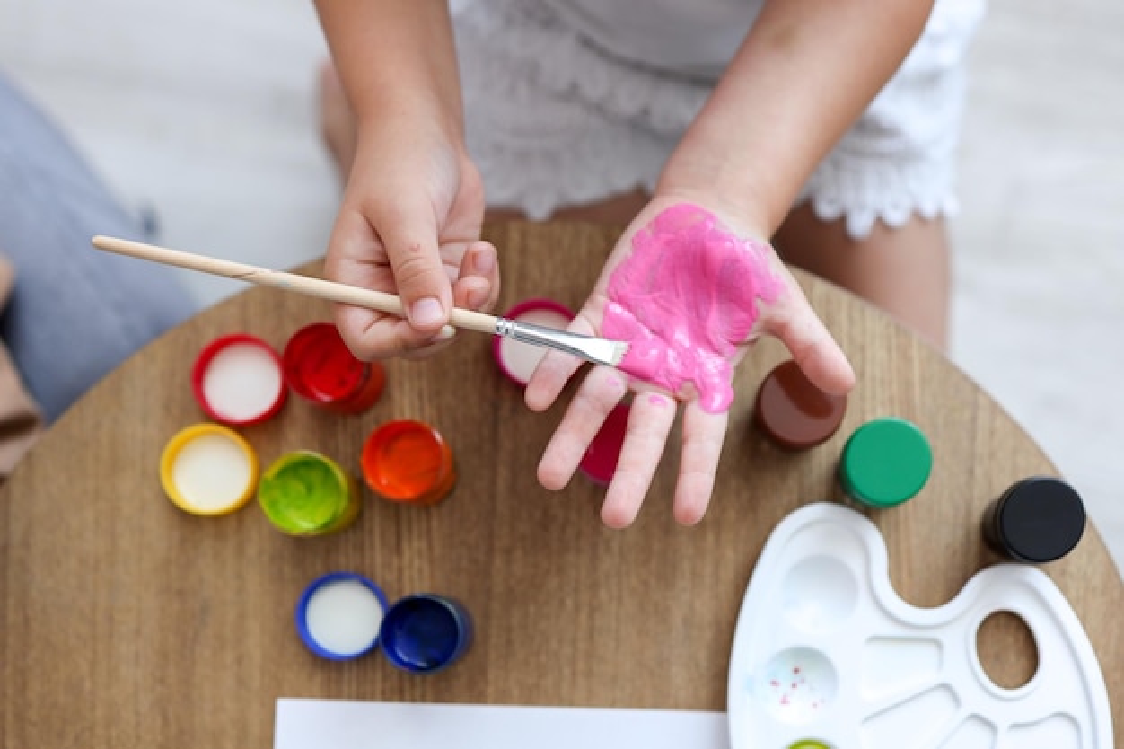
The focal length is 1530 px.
Jaw opening for the dark green lid paint jar at (886, 462)?
Options: 3.8cm | 8.2cm | 17.8cm
=> 3.8cm
Looking at the green lid paint jar at (307, 494), how wide is it?
Options: 8.1cm | 4.1cm
=> 4.1cm
Roughly how long would you say the paintbrush is?
Options: 39.7cm | 20.4cm
=> 20.4cm
